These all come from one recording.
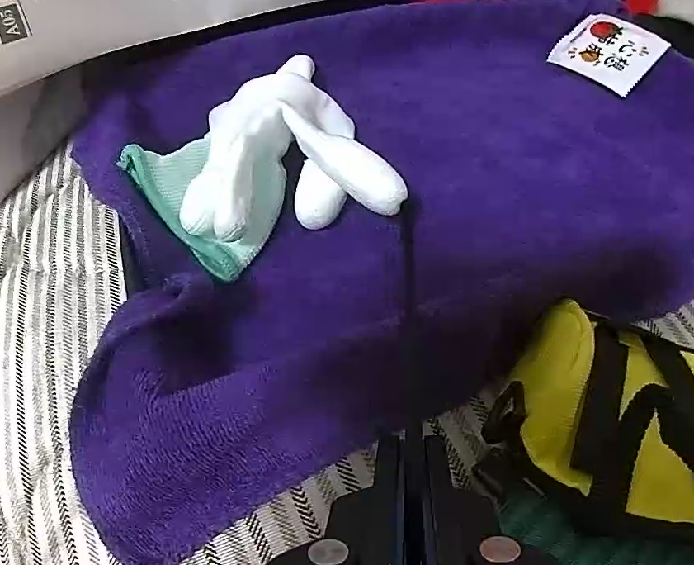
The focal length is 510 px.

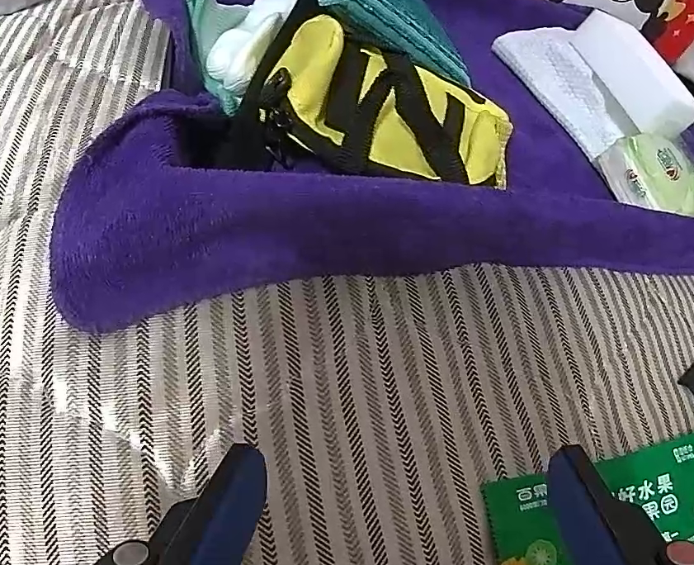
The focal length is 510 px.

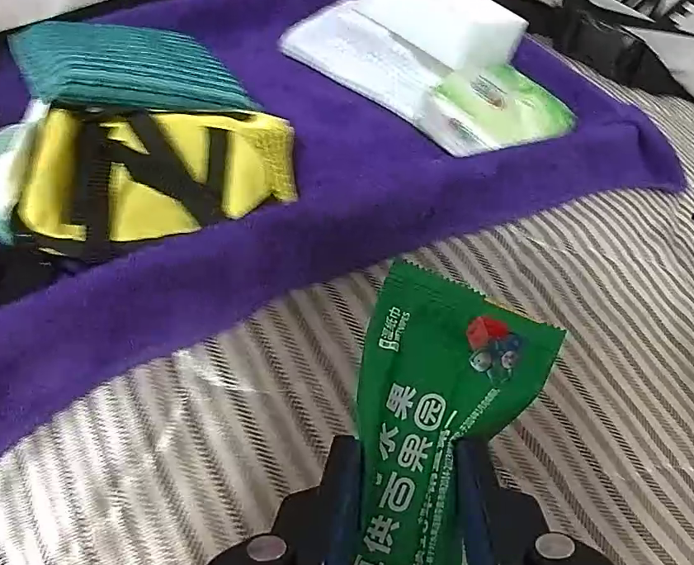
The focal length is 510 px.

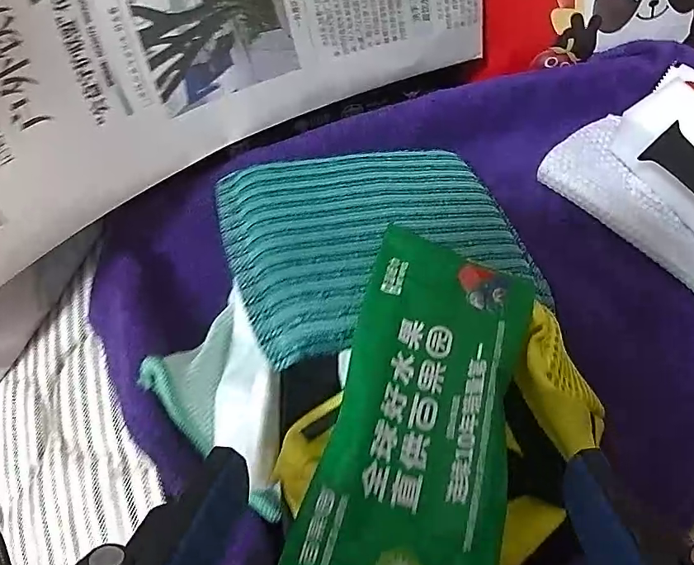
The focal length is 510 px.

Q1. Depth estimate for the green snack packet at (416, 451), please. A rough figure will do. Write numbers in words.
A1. Thirteen centimetres

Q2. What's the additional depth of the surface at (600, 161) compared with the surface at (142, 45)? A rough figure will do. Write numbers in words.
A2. Three centimetres

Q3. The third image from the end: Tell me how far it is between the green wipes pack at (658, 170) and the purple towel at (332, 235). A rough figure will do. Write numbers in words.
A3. Nineteen centimetres

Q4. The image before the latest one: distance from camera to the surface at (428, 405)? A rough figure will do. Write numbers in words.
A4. Twelve centimetres

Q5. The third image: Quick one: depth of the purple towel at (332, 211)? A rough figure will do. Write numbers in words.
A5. Seventeen centimetres

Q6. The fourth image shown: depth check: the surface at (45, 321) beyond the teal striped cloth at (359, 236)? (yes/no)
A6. Yes

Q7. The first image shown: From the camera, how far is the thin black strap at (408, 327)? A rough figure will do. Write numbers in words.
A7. Thirteen centimetres

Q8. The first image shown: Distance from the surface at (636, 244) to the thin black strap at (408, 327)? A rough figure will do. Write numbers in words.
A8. Nine centimetres

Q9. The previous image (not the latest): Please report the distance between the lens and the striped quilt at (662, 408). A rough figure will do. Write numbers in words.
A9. Seventeen centimetres

